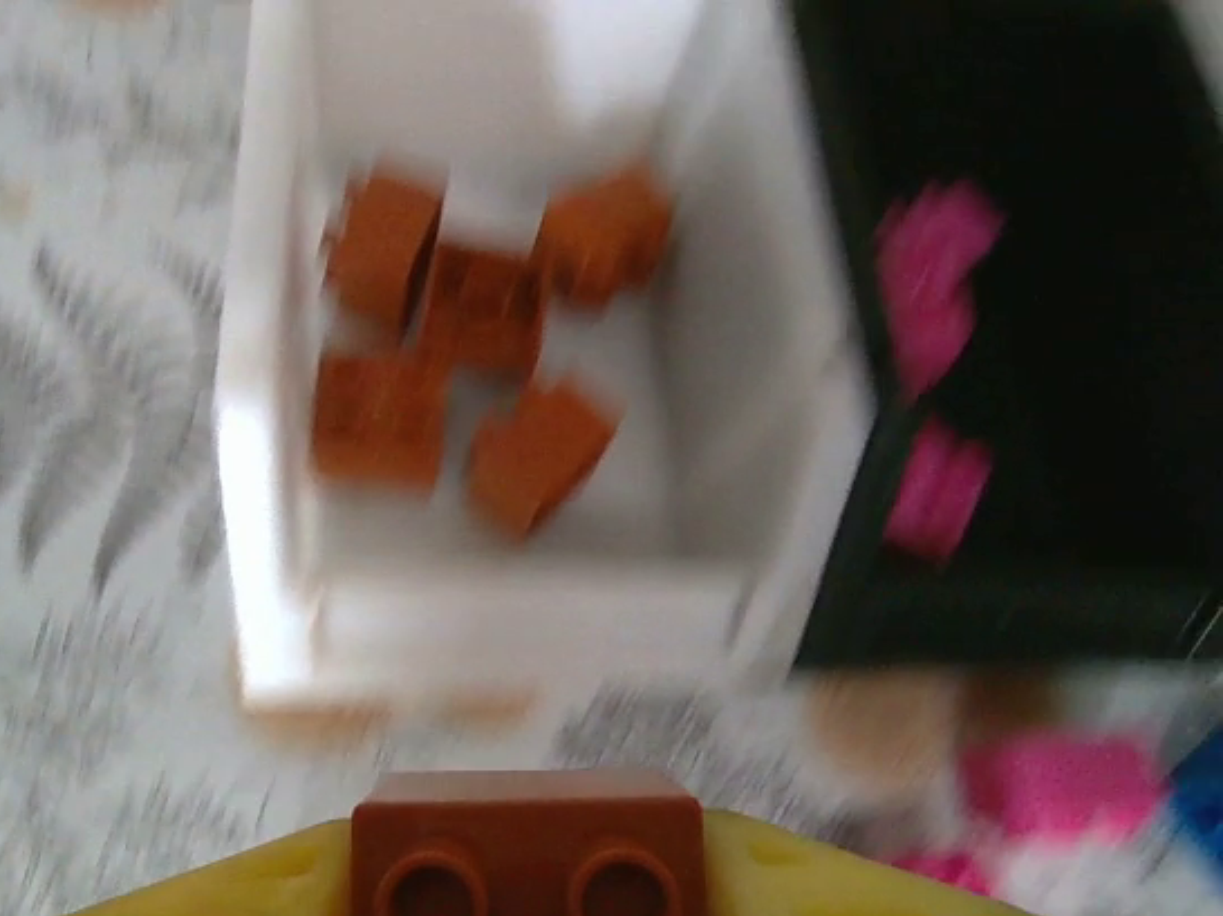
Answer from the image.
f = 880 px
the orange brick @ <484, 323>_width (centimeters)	3.1
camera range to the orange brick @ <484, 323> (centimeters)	22.9
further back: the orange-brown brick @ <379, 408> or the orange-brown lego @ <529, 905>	orange-brown brick
